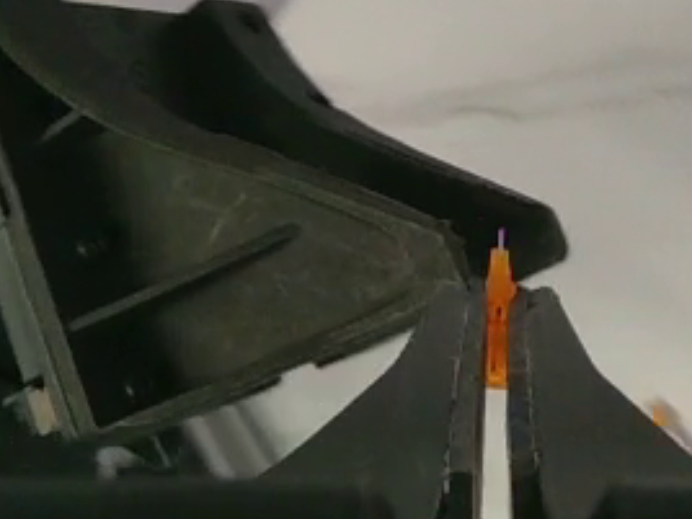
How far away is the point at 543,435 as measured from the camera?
88mm

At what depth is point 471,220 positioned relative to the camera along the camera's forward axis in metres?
0.217

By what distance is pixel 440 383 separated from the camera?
10.2 centimetres

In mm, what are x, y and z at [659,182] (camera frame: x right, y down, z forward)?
(131, -32, 410)

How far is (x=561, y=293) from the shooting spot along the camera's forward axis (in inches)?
17.05

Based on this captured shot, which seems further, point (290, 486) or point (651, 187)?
point (651, 187)

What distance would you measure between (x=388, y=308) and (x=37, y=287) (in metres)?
0.070

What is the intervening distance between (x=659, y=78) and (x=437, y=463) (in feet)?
1.248

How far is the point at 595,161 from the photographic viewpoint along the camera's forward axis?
1.442 ft

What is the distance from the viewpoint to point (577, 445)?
3.34 inches

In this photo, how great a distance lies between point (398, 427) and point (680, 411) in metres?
0.306

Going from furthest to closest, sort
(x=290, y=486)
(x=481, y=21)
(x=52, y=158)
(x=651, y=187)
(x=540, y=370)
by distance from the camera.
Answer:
1. (x=481, y=21)
2. (x=651, y=187)
3. (x=52, y=158)
4. (x=540, y=370)
5. (x=290, y=486)

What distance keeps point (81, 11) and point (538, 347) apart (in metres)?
0.163

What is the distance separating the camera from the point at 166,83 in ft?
0.831

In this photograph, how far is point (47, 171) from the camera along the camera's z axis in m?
0.207

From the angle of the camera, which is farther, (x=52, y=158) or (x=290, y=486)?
(x=52, y=158)

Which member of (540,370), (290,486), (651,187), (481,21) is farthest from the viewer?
(481,21)

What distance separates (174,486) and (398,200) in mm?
190

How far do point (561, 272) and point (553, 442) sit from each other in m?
0.359

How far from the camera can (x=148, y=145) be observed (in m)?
0.201

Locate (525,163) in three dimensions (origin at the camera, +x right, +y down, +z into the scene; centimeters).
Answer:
(8.5, -4.5, 47.2)

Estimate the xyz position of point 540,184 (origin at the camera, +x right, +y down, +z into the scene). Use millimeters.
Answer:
(90, -34, 461)

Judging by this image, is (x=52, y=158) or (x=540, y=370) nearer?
(x=540, y=370)
